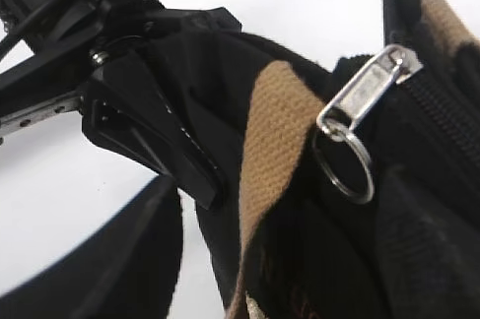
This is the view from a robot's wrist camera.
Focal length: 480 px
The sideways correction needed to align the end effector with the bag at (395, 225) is 2.4 centimeters to the right.
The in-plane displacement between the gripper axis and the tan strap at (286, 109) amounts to 0.1 centimeters to the right and 2.3 centimeters up.
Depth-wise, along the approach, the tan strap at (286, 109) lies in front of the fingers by 1.3 centimeters.
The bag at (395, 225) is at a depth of 10.6 centimeters.
